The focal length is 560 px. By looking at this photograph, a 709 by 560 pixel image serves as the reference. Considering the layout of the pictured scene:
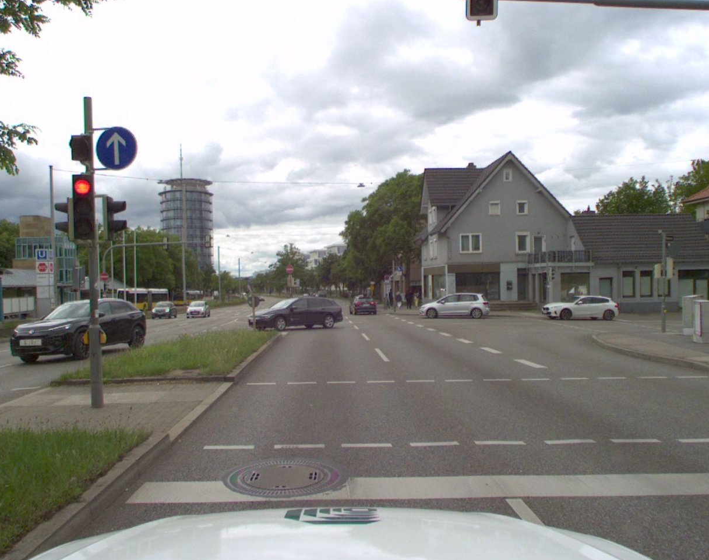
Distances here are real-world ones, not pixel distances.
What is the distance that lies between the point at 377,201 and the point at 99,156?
54937mm

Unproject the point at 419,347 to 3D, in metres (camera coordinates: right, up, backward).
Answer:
(1.79, -1.91, -16.09)

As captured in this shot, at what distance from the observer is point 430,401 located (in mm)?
8019

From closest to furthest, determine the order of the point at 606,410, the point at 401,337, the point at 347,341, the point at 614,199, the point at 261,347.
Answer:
1. the point at 606,410
2. the point at 261,347
3. the point at 347,341
4. the point at 401,337
5. the point at 614,199

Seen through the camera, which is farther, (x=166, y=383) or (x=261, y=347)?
(x=261, y=347)

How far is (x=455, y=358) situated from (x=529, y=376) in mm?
2987

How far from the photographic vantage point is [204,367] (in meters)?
10.6

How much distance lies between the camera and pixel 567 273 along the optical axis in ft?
147

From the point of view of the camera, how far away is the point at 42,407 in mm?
7650

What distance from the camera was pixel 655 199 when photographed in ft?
167

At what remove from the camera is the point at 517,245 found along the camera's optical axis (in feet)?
146

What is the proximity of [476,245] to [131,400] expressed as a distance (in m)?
39.0

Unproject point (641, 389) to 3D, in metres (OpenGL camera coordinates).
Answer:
(4.44, -1.70, -9.03)

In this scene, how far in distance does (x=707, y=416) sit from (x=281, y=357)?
904cm

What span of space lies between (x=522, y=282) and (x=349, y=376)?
121ft

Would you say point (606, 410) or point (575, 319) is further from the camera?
point (575, 319)

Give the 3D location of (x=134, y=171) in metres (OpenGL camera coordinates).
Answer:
(-3.05, 1.47, -7.67)

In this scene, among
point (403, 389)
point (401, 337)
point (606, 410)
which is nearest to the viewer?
point (606, 410)

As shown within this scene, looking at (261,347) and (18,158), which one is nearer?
(18,158)

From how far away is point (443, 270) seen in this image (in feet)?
150

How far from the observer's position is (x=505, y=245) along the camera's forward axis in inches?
1749

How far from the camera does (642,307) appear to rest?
40791 millimetres

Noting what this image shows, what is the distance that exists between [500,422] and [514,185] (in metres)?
40.1
